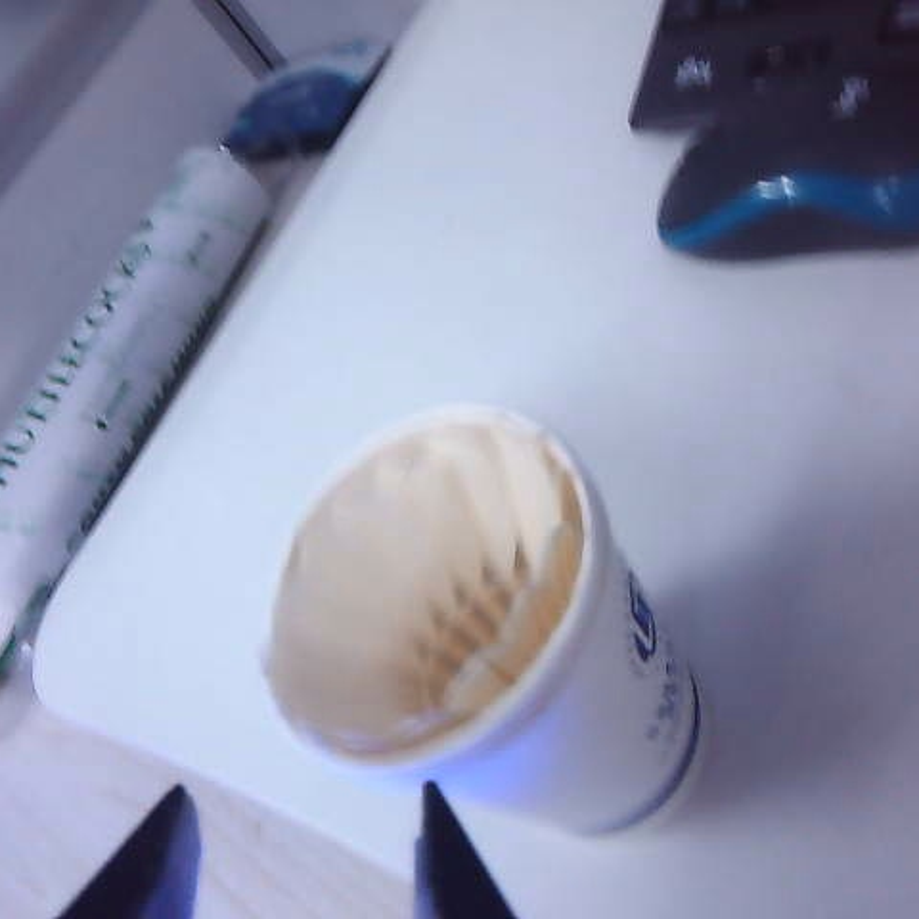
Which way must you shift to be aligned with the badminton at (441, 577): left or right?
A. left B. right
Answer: B.
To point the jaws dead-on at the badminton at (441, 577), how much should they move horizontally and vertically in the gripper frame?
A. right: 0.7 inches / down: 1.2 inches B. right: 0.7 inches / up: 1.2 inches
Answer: A.
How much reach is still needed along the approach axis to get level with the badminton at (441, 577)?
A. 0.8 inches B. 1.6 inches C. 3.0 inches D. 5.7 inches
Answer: C.
